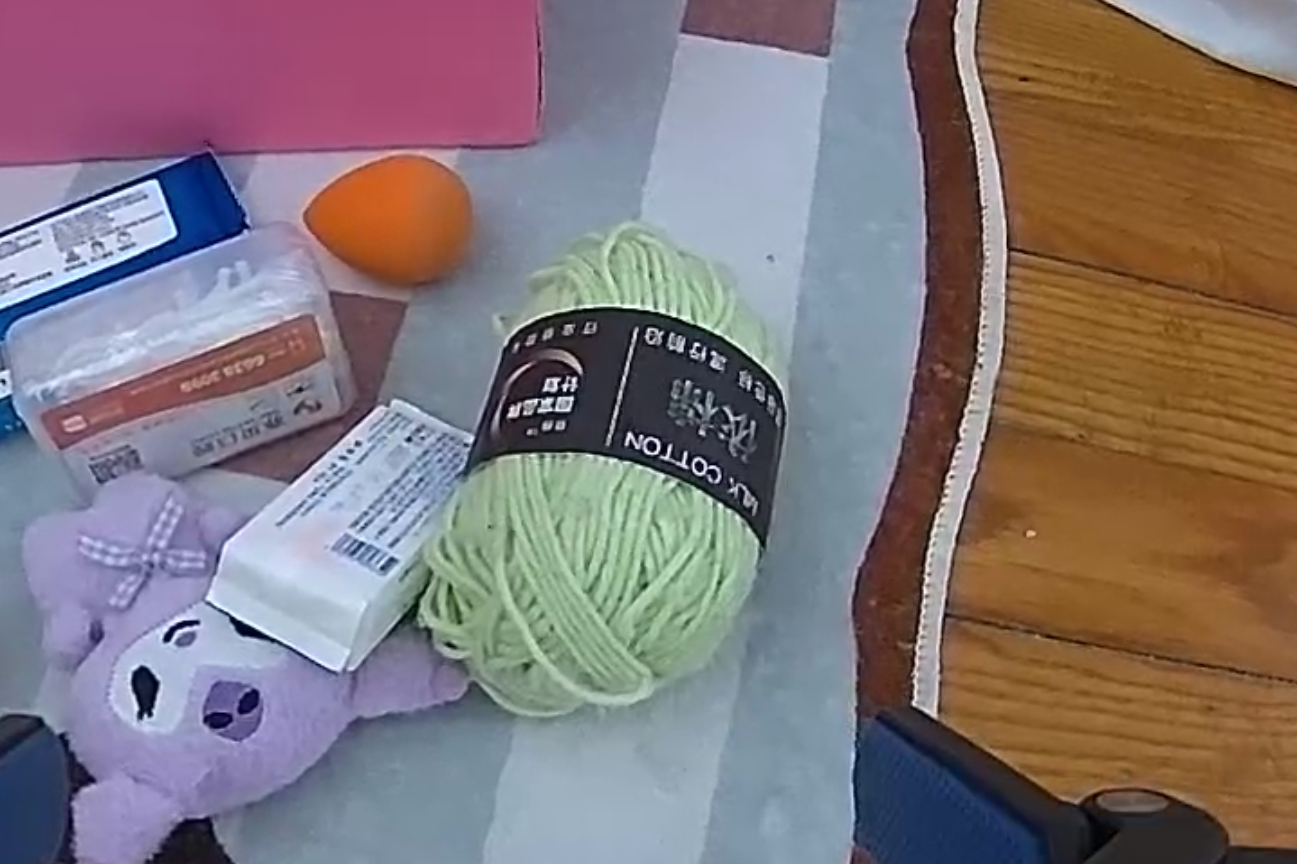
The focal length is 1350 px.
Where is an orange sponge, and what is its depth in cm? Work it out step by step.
Location: (394, 220)
Endpoints: (355, 166), (441, 280)
Size in pixels = √((441 − 355)² + (280 − 166)²) = 143 px
True size ≈ 4.3 cm
Distance from the camera = focal length × true size ÷ size in pixels = 1350 × 4.3 ÷ 143 = 40.6 cm
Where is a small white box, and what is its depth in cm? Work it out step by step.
Location: (334, 536)
Endpoints: (282, 490), (418, 561)
Size in pixels = √((418 − 282)² + (561 − 490)²) = 153 px
True size ≈ 4.0 cm
Distance from the camera = focal length × true size ÷ size in pixels = 1350 × 4.0 ÷ 153 = 35.3 cm
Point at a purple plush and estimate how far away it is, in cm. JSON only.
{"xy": [202, 697], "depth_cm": 32.6}
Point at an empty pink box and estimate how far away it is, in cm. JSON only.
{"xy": [148, 29], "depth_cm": 39.7}
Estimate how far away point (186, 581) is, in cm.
34.4
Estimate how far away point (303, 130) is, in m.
0.439
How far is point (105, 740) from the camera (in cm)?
32.4
